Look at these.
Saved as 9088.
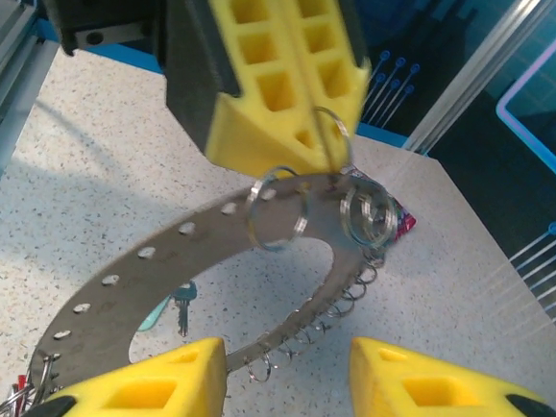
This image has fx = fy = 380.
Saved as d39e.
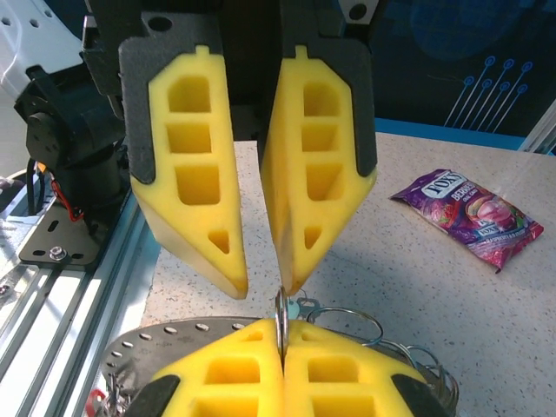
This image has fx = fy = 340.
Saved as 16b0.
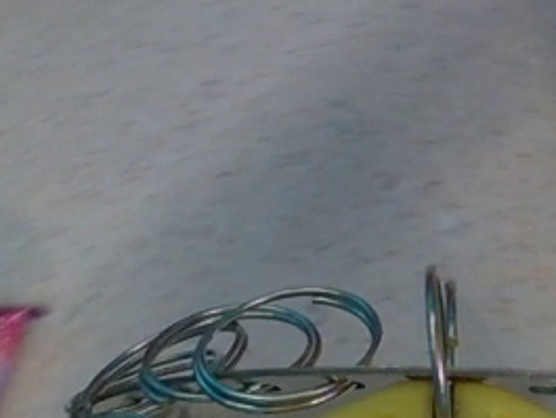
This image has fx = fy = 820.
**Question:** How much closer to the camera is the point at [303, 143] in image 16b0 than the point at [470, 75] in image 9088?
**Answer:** 33.9 centimeters

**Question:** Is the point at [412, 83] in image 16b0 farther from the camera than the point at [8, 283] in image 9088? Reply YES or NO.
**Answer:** YES

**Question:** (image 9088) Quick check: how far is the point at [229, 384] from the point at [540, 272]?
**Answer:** approx. 53.5 centimeters

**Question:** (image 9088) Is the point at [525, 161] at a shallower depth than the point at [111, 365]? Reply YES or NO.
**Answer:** NO

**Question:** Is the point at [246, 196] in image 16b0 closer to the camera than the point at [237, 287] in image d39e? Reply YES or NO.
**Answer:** NO

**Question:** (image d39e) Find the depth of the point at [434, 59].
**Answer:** approx. 59.8 centimeters

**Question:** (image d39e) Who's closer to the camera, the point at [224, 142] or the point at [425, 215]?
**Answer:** the point at [224, 142]

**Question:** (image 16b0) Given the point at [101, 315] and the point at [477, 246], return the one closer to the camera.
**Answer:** the point at [477, 246]

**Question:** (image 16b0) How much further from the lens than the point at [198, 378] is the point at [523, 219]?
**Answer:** approx. 19.9 centimeters

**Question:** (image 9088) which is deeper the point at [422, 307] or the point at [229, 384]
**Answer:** the point at [422, 307]

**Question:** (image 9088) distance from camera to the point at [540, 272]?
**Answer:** approx. 57.5 centimeters

